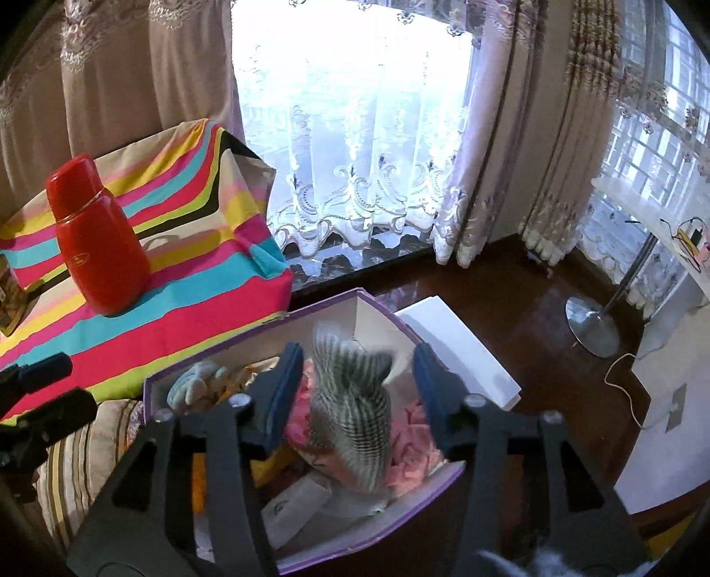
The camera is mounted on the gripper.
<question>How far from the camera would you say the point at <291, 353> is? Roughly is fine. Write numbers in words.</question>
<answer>eleven centimetres</answer>
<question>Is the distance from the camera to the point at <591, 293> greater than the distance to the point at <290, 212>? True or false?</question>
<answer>true</answer>
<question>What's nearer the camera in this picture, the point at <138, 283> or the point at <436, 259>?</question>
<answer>the point at <138, 283></answer>
